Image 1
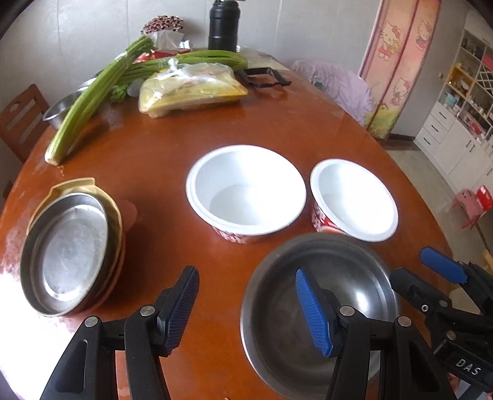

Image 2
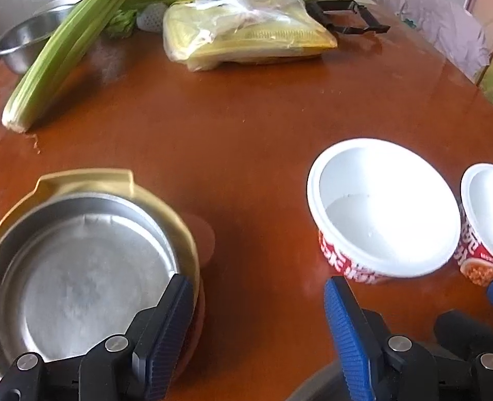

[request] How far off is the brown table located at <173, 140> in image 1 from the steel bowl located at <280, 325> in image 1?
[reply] roughly 29.9 centimetres
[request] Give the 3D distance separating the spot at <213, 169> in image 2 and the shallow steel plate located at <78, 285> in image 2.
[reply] roughly 14.7 centimetres
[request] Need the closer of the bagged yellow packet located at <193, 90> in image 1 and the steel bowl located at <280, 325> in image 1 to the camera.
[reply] the steel bowl
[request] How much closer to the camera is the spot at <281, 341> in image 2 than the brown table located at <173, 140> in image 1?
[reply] 12.3 centimetres
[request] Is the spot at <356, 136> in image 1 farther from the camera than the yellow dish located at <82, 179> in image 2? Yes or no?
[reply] yes
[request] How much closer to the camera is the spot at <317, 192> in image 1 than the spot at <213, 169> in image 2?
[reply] 8.3 centimetres
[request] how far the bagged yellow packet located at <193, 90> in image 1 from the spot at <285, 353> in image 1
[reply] roughly 41.6 centimetres
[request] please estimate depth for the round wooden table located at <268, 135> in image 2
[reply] roughly 30.0 centimetres
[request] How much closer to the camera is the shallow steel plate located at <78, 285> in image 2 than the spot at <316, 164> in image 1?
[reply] 12.4 centimetres
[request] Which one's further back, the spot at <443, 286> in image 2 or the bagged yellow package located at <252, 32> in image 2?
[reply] the bagged yellow package located at <252, 32> in image 2
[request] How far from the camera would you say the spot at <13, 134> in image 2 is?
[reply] roughly 30.0 centimetres
